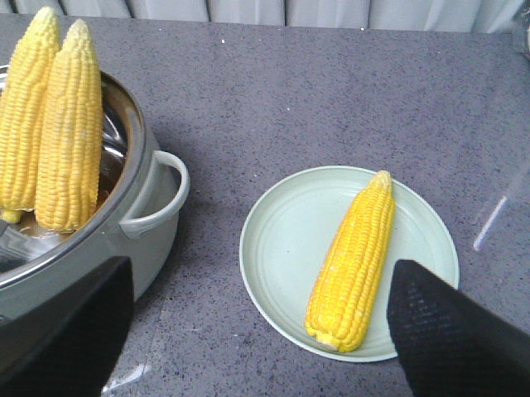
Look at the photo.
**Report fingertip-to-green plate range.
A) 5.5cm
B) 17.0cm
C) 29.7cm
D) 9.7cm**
C

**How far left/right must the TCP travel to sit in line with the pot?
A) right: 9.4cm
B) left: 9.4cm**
B

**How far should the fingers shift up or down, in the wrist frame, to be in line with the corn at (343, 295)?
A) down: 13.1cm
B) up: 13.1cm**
A

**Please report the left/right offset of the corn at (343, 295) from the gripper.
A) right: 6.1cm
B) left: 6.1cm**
A

